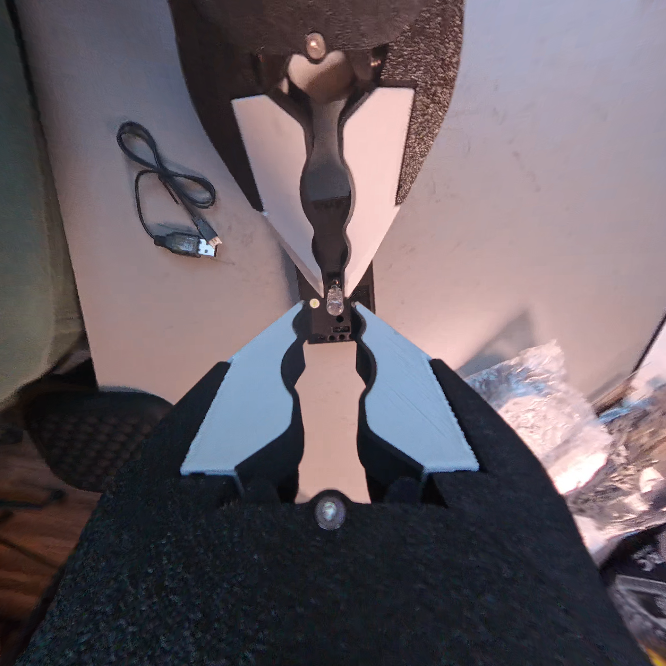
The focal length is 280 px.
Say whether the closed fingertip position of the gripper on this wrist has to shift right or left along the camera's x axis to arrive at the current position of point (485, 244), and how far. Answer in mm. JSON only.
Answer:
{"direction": "right", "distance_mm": 115}

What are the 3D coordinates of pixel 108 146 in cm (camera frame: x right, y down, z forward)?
(-16.4, -13.7, 20.4)

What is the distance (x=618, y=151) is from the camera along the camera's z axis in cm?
18.5

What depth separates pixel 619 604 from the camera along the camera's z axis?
0.30 metres

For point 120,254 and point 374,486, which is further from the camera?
point 374,486

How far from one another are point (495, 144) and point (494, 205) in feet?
0.12

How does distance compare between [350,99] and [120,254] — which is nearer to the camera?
[350,99]

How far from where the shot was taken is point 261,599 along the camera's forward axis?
0.04m

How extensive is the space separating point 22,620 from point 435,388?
355.1 cm

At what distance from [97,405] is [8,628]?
3.42 metres

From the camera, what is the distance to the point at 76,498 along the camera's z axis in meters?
1.44

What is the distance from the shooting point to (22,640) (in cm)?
64.6

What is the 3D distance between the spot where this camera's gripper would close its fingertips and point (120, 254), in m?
0.20

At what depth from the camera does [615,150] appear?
185 millimetres

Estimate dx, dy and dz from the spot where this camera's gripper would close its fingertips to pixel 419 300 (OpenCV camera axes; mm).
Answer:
(71, -12, 78)

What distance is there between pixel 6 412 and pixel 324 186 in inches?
16.55

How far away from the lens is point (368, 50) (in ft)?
0.29

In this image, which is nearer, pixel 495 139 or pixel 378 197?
pixel 378 197

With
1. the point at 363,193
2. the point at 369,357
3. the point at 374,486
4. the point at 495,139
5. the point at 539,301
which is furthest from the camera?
the point at 374,486

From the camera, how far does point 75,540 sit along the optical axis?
61.86 inches

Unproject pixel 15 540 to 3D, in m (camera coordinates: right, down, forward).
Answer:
(-1.837, 1.204, 1.618)

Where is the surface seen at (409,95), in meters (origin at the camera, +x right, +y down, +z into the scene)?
(0.027, -0.083, 0.098)

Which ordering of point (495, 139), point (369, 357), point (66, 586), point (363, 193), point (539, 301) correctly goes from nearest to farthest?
point (66, 586) → point (369, 357) → point (363, 193) → point (495, 139) → point (539, 301)

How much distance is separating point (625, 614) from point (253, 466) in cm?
47.9

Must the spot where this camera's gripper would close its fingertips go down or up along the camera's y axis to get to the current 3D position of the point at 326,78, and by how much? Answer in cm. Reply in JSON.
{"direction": "up", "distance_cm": 8.7}

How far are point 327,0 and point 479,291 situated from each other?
0.20 m

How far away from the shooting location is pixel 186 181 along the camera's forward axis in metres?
0.21
